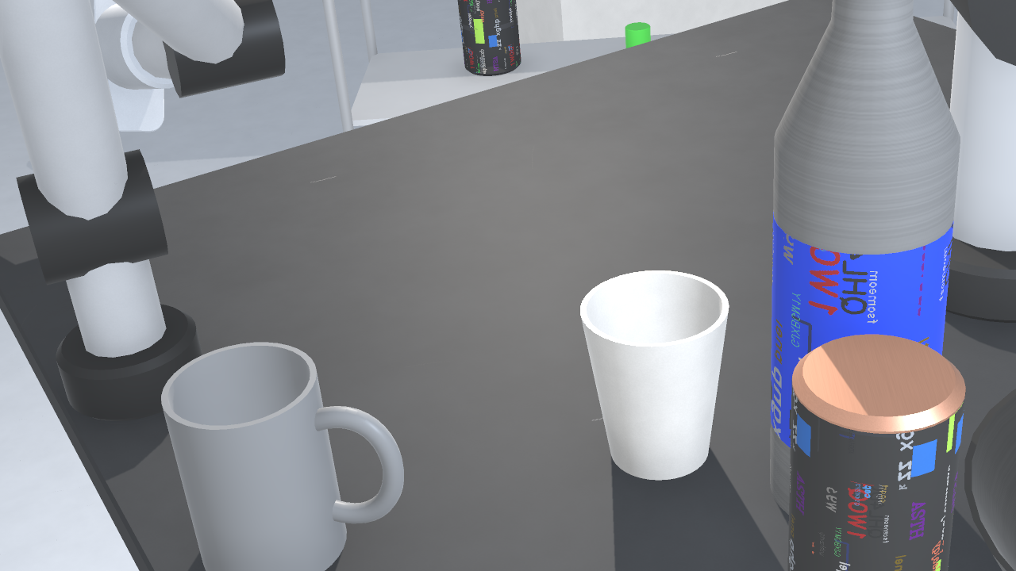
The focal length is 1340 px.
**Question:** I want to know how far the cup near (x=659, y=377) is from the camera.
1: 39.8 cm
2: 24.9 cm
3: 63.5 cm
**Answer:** 3

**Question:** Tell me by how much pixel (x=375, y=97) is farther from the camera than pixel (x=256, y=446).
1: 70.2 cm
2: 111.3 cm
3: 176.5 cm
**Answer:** 2

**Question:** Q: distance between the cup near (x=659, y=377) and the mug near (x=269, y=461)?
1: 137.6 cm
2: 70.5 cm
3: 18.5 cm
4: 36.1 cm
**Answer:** 3

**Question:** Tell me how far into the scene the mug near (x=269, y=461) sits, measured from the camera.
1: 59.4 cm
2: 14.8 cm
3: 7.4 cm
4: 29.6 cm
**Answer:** 1

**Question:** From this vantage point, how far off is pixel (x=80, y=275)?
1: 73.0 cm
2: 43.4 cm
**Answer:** 1

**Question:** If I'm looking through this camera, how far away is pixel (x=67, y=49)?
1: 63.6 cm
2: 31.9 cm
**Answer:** 1

